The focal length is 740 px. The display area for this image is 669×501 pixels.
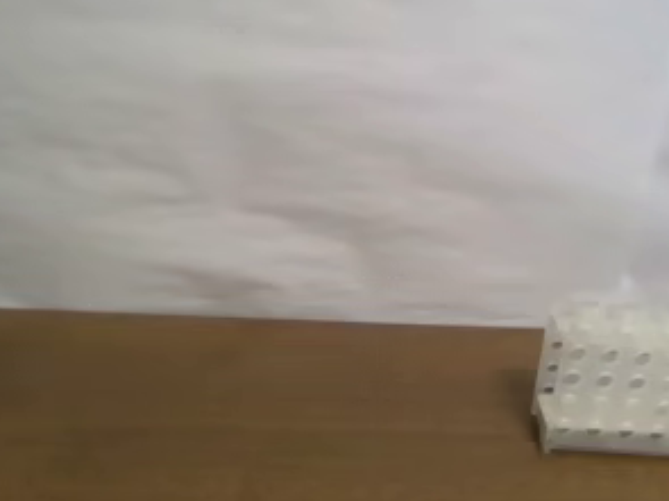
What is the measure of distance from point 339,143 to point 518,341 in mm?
245

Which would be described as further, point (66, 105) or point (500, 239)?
point (500, 239)

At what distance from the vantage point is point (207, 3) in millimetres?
573

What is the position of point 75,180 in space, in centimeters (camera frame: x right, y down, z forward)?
(-22.3, -6.1, 63.1)

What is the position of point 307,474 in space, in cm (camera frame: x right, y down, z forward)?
(-1.8, 14.7, 48.4)

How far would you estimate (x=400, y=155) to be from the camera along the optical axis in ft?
2.060

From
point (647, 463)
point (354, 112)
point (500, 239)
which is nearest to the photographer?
point (647, 463)

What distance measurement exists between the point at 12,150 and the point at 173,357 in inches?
8.75

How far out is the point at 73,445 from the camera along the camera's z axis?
500 mm

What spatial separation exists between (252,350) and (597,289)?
32.5 cm

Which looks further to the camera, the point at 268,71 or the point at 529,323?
the point at 529,323

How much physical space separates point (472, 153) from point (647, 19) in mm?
174

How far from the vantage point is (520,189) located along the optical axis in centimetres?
64.5

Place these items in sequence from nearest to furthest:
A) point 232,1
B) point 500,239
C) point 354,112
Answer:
point 232,1 → point 354,112 → point 500,239

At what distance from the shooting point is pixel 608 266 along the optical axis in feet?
2.225

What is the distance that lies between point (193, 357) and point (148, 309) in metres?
0.093

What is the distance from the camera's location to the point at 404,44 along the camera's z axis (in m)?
0.589

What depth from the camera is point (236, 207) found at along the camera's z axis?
644mm

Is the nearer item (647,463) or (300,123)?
(647,463)

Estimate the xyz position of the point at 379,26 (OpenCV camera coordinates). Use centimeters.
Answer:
(3.6, -17.9, 58.3)

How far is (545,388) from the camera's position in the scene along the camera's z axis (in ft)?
1.730

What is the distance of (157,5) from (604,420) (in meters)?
0.455

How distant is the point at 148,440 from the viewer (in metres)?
0.509
